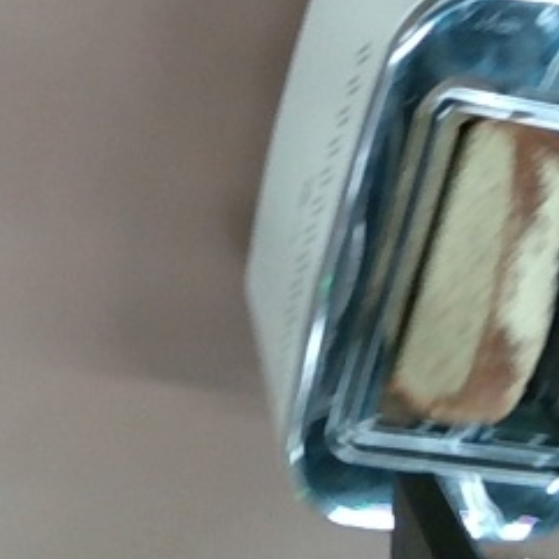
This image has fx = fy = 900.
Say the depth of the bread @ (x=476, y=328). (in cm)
31.3

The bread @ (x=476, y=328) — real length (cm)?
11.1

